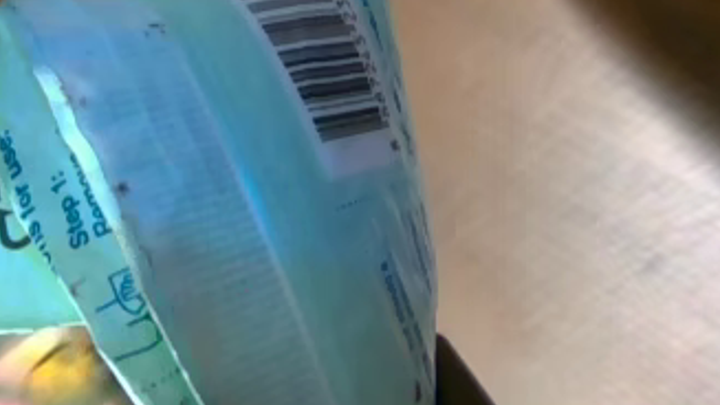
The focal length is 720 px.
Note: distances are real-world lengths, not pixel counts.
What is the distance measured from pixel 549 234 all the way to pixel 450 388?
2.76 inches

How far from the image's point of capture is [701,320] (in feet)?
0.42

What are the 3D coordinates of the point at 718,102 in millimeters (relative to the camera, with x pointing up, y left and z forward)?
(14, -49, 100)

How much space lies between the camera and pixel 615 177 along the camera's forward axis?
12.1 centimetres

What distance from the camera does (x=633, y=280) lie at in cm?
13.3

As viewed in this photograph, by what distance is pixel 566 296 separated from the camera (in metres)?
0.15

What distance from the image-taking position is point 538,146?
0.13 m

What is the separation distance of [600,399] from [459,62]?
0.269ft

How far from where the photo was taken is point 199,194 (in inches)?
2.42

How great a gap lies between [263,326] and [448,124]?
0.09 meters

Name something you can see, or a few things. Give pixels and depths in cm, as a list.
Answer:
- packet (205, 227): 6.2 cm

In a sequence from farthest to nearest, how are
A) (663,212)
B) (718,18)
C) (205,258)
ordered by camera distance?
(663,212)
(718,18)
(205,258)

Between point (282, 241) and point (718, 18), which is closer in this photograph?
point (282, 241)

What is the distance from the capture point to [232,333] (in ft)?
0.21

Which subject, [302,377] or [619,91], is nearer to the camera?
[302,377]

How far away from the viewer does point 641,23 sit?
0.10 meters

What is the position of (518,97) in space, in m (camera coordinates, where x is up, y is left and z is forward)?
(0.018, -0.027, 0.125)
